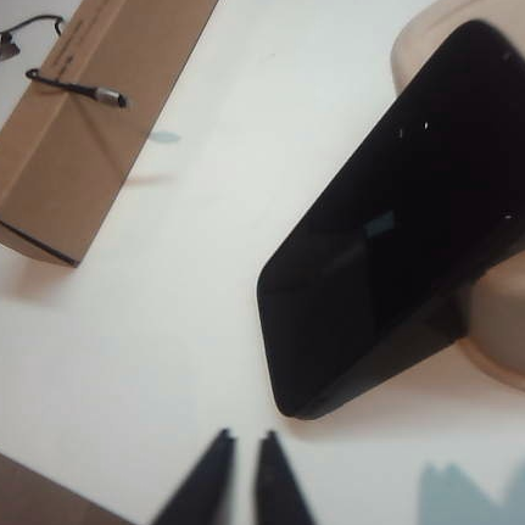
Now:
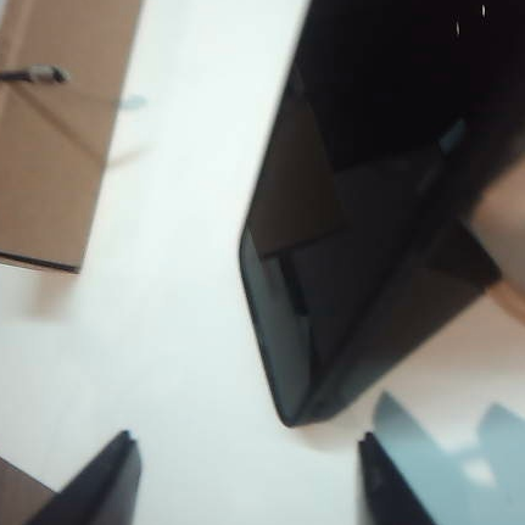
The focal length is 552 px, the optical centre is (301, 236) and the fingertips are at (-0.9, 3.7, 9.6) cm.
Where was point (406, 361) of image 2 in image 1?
[383, 383]
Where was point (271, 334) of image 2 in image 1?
[276, 345]
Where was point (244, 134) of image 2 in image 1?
[272, 188]
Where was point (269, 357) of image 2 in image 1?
[273, 362]
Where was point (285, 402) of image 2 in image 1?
[286, 396]
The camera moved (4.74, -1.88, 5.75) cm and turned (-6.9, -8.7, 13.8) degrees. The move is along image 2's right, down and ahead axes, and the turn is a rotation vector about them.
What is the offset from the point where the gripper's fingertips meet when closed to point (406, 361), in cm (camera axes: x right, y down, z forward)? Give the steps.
Match in image 1: (383, 383)
Lens distortion: small
Without the rotation = (383, 383) rotated by (6.9, 8.7, -13.8) degrees = (494, 284)
Shift in x = 494 - 406 = 88 px
Pixels from centre = 494 - 301 = 193 px
Depth = (focal length · move right - pixels from centre · move ahead) / shift = (552 · 4.74 - 193 · 5.75) / 88 = (2616.48 - 1109.75) / 88 = 1506.73 / 88 = 17.1 cm
Right of the camera = (x - centre x) · depth / focal length = (406 - 301) · 17.1 / 552 = 3.3 cm
Down from the camera = (y - centre y) · depth / focal length = (361 - 236) · 17.1 / 552 = 3.9 cm
Offset = (right, down, depth) - fingertips = (3.3, 3.9, 17.1) - (-0.9, 3.7, 9.6) = (4.2, 0.2, 7.5) cm
Would the fingertips close on that exact spot? no
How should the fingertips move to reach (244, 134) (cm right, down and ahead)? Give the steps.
Match in image 1: (272, 188)
Lens distortion: small
Without the rotation = (272, 188) rotated by (6.9, 8.7, -13.8) degrees = (337, 119)
Shift in x = 337 - 244 = 93 px
Pixels from centre = 337 - 301 = 36 px
Depth = (focal length · move right - pixels from centre · move ahead) / shift = (552 · 4.74 - 36 · 5.75) / 93 = (2616.48 - 207) / 93 = 2409.48 / 93 = 25.9 cm
Right of the camera = (x - centre x) · depth / focal length = (244 - 301) · 25.9 / 552 = -2.7 cm
Down from the camera = (y - centre y) · depth / focal length = (134 - 236) · 25.9 / 552 = -4.8 cm
Offset = (right, down, depth) - fingertips = (-2.7, -4.8, 25.9) - (-0.9, 3.7, 9.6) = (-1.8, -8.5, 16.3) cm
Would the fingertips close on that exact spot? no
